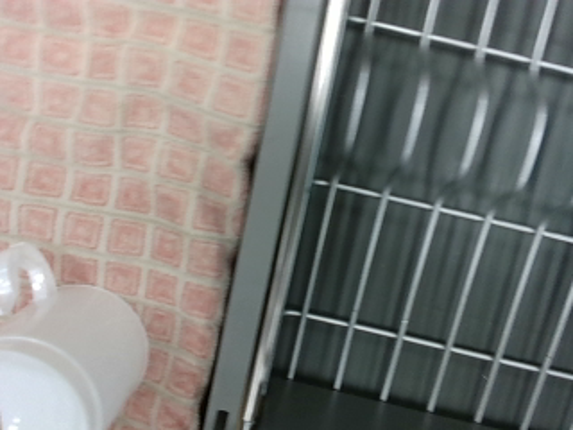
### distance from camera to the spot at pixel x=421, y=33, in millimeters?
approx. 317 mm

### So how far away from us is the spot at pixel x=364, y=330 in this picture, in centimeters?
approx. 34.2 cm

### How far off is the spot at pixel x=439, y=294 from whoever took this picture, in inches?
approx. 13.6 in

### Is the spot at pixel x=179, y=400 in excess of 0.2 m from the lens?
yes

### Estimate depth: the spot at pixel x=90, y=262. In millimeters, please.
approx. 284 mm

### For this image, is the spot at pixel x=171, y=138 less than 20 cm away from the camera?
no

